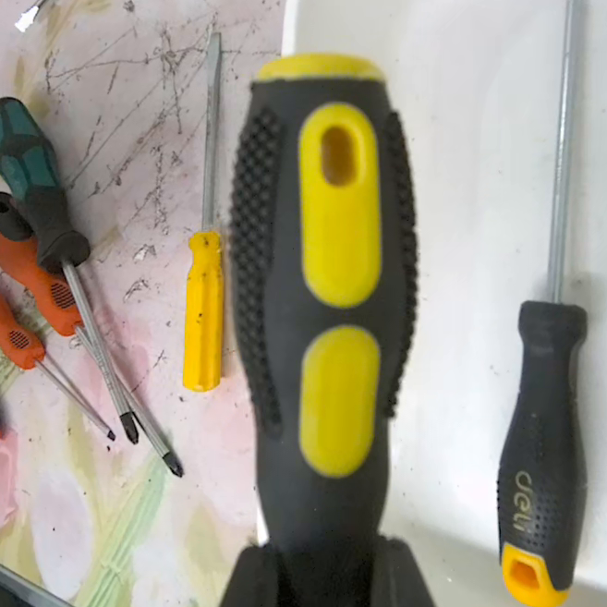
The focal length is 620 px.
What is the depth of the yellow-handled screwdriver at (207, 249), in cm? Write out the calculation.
Actual span ≈ 16.3 cm
Opposite edges: (201, 392), (217, 32)
Span in pixels = √((217 - 201)² + (392 - 32)²) = 360 px
Depth = focal length · actual span / span in pixels = 620 · 16.3 / 360 = 28.1 cm
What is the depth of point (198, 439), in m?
0.308
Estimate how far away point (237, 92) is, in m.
0.303
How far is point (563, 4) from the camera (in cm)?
21.7
